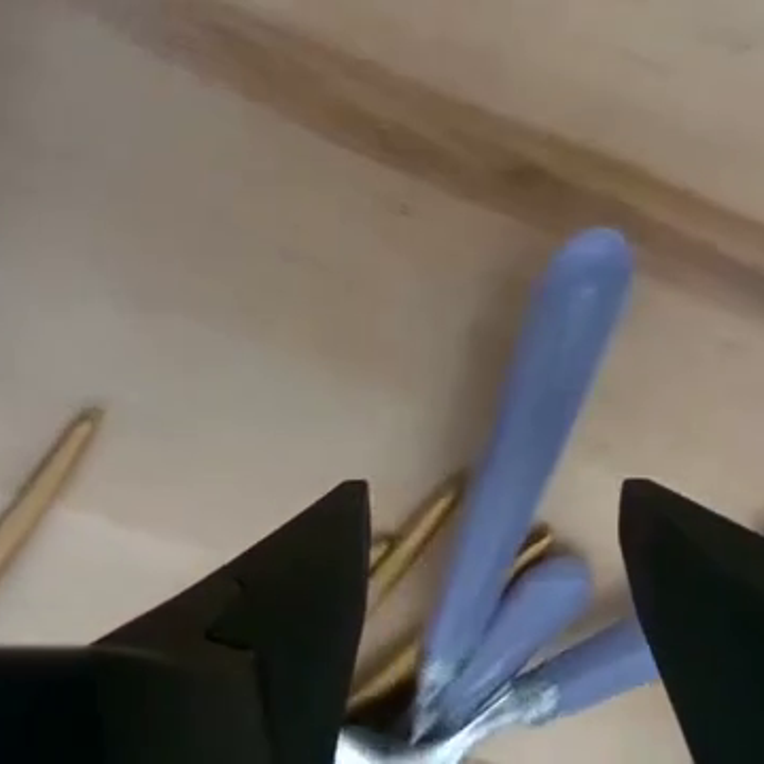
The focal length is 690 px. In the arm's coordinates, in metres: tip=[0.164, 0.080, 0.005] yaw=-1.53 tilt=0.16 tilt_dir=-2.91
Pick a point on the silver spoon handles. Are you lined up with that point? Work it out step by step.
Silver spoon handles: at (489, 574)
Where the gripper would land: (498, 453)
Error right in the picture ≈ -0.001 m
Error up in the picture ≈ -0.026 m
Picture right, in the arm's axes = (cos(yaw), sin(yaw)) = (cos(-1.53), sin(-1.53)) = (0.041, -0.999)
Picture up, in the arm's axes = (-sin(yaw), cos(yaw)) = (0.999, 0.041)
Move = error right · picture right + error up · picture up = -0.001 · (0.041, -0.999) + (-0.026) · (0.999, 0.041) = (-0.026, 0.000) m
New position = tip + move = (0.164, 0.080) + (-0.026, 0.000) = (0.138, 0.080) m
Distance to move = √((-0.026)² + 0.000²) = 0.026 m
Lined up (within 0.02 m)? 0.026 ≥ 0.02, so no
